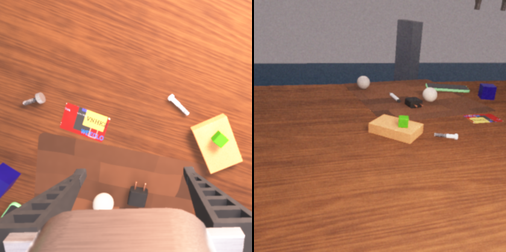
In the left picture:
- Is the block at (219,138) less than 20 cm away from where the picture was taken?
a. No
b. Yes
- a. No
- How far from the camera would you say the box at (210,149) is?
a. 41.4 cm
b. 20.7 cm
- a. 41.4 cm
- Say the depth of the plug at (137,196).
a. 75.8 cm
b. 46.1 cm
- b. 46.1 cm
